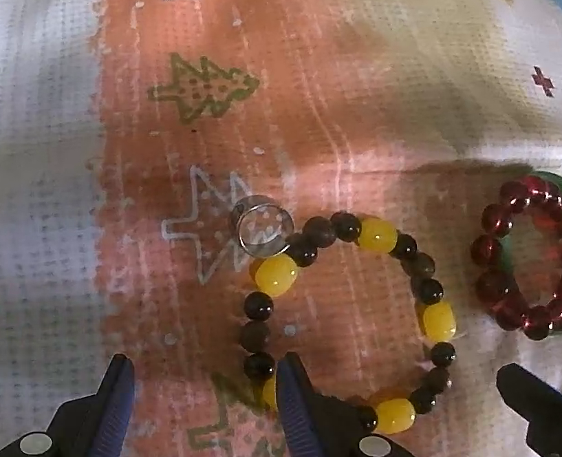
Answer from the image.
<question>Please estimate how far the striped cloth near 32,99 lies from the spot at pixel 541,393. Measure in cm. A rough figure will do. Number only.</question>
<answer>21</answer>
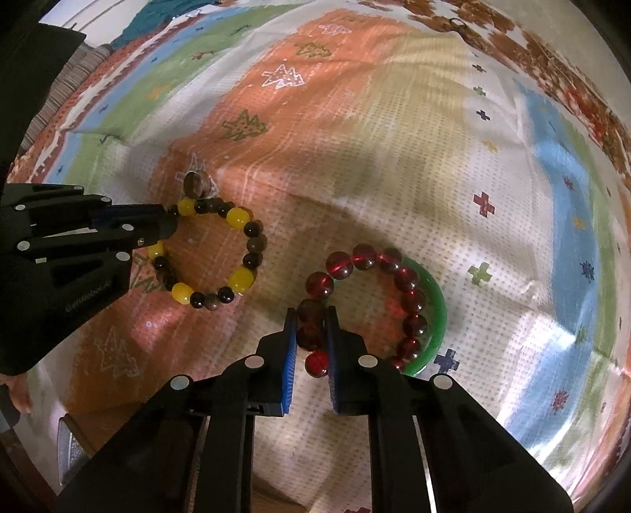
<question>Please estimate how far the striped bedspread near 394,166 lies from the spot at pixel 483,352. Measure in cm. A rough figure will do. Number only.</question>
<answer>13</answer>
